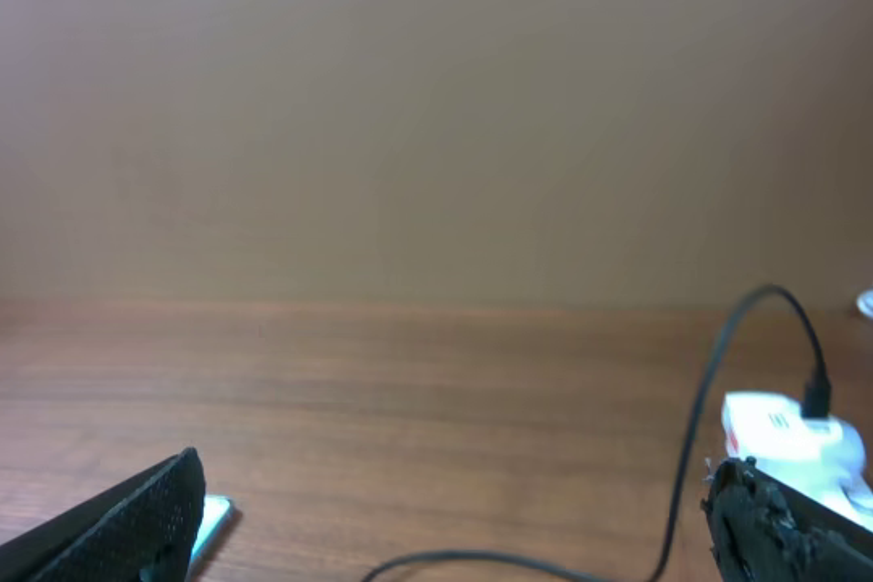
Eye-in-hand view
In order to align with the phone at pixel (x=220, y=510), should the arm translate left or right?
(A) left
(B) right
(A)
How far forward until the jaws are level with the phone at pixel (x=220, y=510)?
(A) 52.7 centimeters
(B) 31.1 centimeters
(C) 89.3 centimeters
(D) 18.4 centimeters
(D)
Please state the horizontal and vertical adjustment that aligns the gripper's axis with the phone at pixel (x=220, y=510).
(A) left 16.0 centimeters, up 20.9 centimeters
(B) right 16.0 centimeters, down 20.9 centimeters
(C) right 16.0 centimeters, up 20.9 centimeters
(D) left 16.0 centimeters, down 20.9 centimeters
(D)
